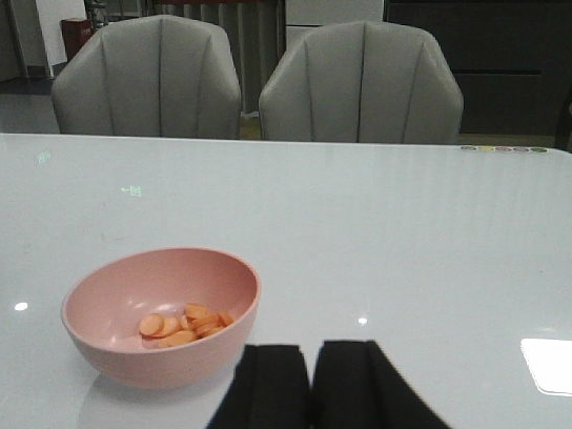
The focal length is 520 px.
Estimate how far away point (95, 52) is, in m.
1.322
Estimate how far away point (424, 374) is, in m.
0.377
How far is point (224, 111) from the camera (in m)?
1.273
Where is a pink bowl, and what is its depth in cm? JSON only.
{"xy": [104, 307], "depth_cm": 39.3}
